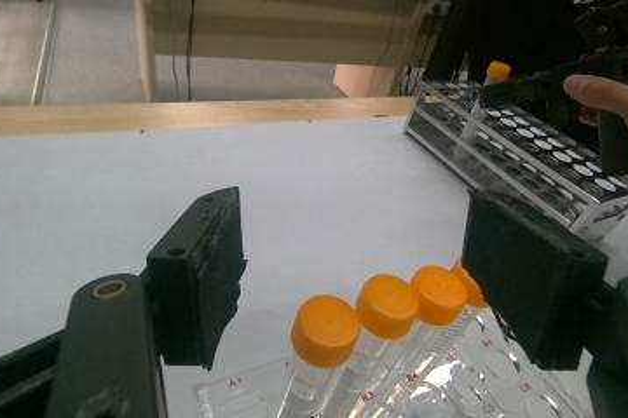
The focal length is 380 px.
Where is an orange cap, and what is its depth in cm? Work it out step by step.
Position in the image: (325, 335)
Endpoints: (309, 363), (341, 299)
Apparent span = √((341 - 309)² + (363 - 299)²) = 72 px
Real span ≈ 2.2 cm
Depth = focal length · real span / apparent span = 380 · 2.2 / 72 = 11.6 cm
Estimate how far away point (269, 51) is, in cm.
159.5
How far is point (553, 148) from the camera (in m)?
0.388
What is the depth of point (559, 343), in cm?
7.5
